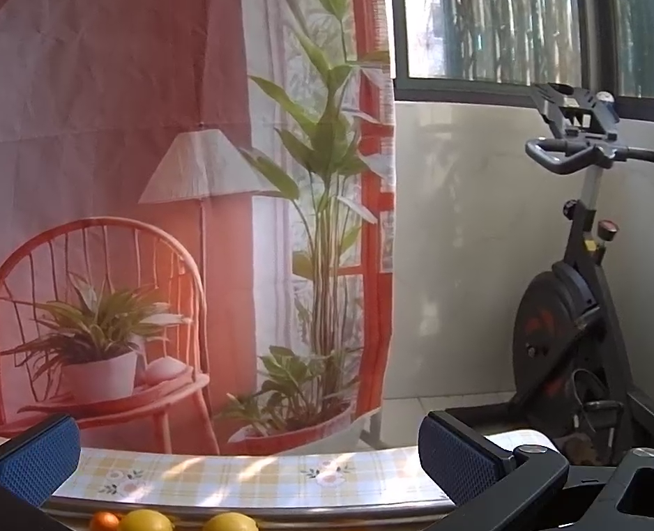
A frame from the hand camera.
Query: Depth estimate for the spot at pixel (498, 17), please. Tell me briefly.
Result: 1570 millimetres or so.
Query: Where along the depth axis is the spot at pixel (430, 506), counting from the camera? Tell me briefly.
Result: 558 millimetres from the camera.
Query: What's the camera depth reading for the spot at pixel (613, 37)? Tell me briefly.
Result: It's roughly 1509 millimetres from the lens.
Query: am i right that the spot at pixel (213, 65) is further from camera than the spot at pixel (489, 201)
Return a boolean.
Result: False
